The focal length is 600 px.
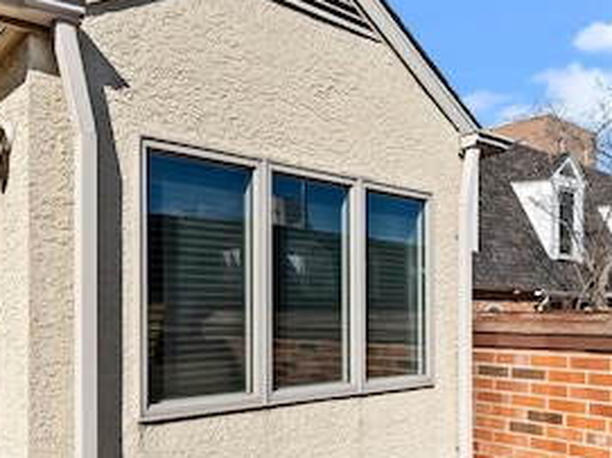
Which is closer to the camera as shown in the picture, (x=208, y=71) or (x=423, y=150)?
(x=208, y=71)

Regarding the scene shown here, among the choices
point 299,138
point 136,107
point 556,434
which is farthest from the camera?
point 556,434

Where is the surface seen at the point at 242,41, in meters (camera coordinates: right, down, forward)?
(-0.46, -1.23, 4.19)

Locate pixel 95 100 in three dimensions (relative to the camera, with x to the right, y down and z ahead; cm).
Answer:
(-118, -71, 327)

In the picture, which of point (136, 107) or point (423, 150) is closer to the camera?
point (136, 107)

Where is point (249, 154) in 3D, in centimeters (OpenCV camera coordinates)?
(-40, -48, 405)

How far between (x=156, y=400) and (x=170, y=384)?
138mm

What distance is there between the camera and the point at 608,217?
18284 mm

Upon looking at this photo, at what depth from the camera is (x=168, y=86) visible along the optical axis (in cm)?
368

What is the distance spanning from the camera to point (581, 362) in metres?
5.34

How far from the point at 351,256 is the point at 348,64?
4.88ft

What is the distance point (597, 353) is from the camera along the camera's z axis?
17.3ft

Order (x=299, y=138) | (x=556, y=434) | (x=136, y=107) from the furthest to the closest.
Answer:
(x=556, y=434), (x=299, y=138), (x=136, y=107)

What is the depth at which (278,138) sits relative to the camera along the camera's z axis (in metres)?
4.28

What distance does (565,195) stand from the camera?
62.9 feet

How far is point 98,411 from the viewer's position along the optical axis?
2.99 m

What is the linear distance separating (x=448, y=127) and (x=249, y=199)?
2.59 meters

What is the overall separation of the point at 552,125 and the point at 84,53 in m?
23.1

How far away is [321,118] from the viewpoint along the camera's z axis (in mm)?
4665

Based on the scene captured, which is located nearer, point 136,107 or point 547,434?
point 136,107

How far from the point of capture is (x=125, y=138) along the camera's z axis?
3382 millimetres

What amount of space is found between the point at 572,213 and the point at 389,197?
50.8ft

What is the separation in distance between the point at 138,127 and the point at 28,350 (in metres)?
1.43
